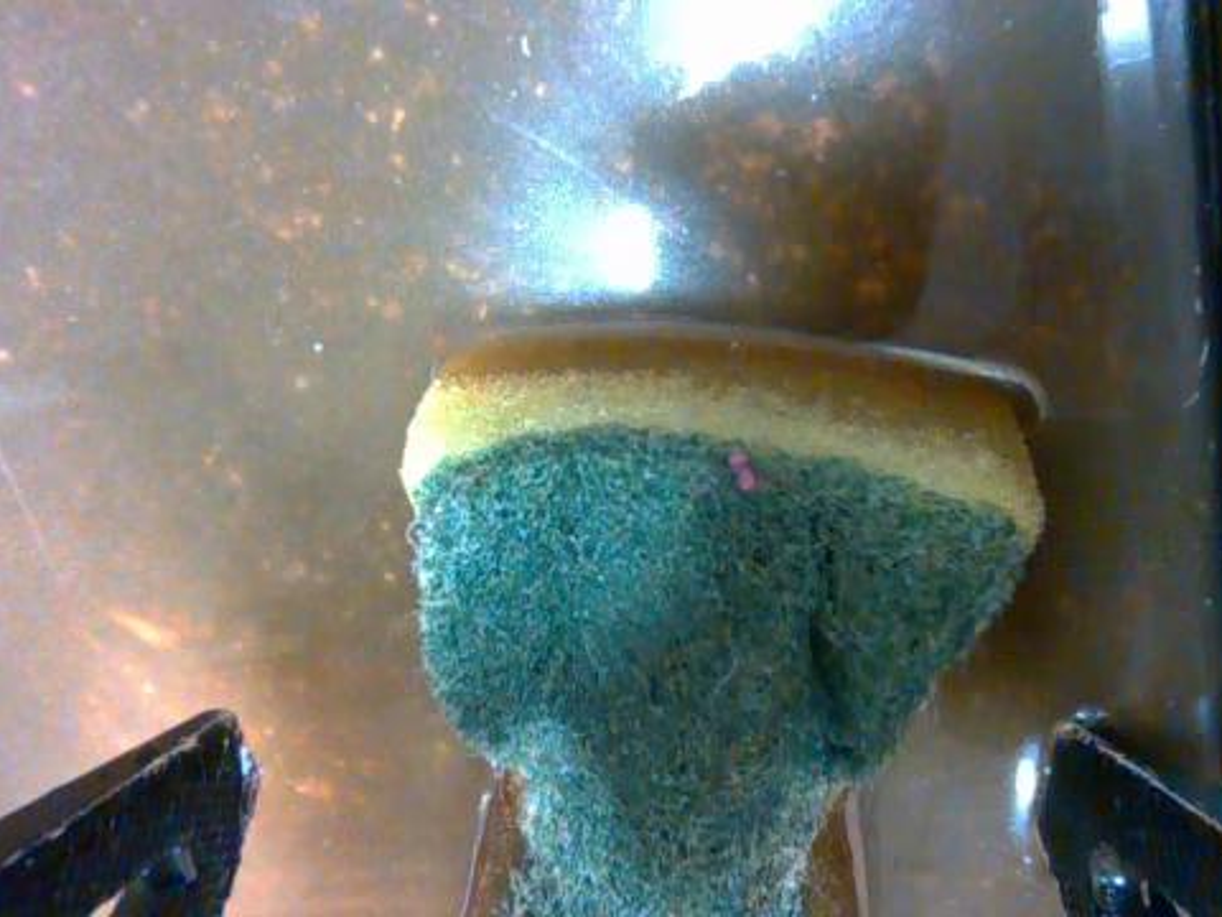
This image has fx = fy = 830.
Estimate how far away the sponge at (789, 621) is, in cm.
8.0
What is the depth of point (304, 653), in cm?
10.4
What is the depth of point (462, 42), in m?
0.079
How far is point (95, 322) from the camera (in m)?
0.094
